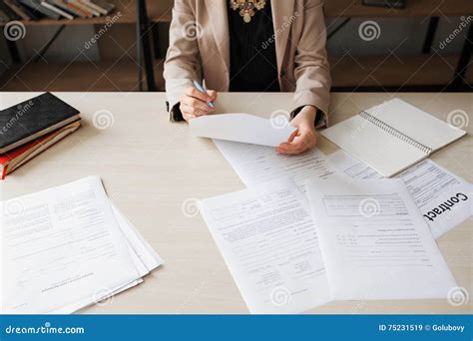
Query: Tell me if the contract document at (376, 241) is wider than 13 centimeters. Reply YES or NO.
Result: YES
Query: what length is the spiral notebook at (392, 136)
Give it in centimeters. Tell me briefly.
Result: Maybe 29.7 centimeters.
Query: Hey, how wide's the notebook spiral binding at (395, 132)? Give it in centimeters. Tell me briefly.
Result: About 1.6 centimeters, judging by the image.
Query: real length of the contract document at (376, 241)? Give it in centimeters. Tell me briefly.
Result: 30.8 centimeters or so.
